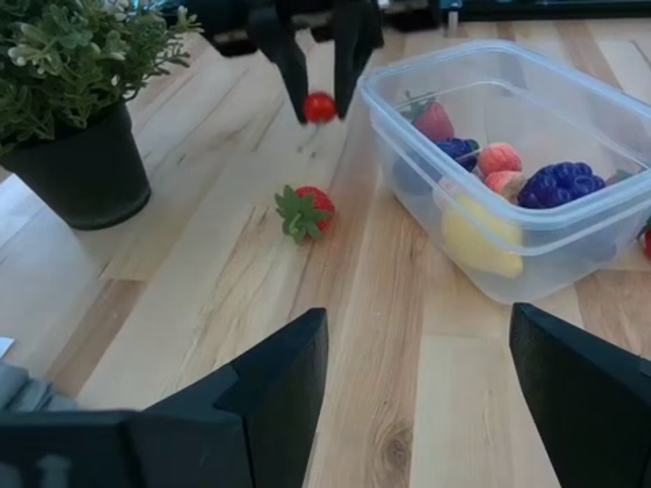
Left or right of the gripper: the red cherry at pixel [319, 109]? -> left
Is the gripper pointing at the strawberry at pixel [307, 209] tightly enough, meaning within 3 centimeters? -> nope
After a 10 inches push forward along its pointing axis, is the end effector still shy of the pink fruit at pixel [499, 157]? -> nope
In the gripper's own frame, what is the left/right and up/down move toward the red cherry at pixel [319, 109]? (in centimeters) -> 5.2 centimeters left, then 4.2 centimeters up
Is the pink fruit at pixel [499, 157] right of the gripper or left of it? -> right
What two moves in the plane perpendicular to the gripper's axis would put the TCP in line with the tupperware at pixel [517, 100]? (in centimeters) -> 8.9 centimeters right, then 4.8 centimeters up
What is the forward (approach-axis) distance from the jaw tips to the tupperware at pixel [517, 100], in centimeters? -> 23.0 centimeters
